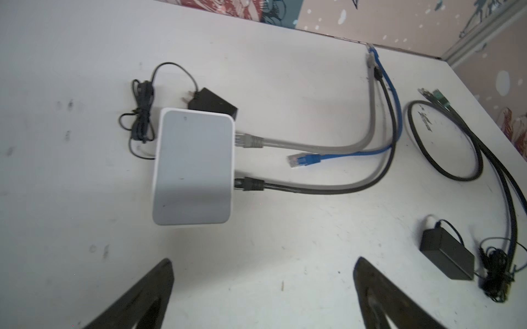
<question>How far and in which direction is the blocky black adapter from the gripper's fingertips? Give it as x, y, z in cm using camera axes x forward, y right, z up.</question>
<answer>(12.5, -5.8, 11.4)</answer>
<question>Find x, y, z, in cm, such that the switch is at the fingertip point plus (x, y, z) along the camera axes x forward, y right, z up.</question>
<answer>(7.8, -6.3, 4.4)</answer>
